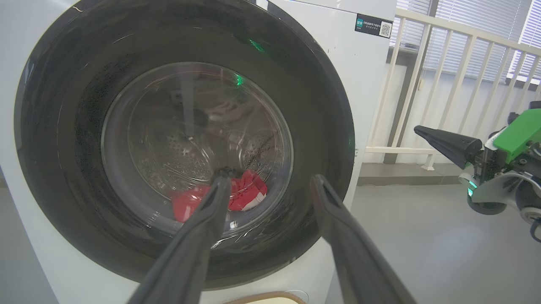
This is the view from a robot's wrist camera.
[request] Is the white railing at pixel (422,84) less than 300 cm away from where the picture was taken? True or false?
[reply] True
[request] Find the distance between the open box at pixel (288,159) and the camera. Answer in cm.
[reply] The camera can't see the open box from here.
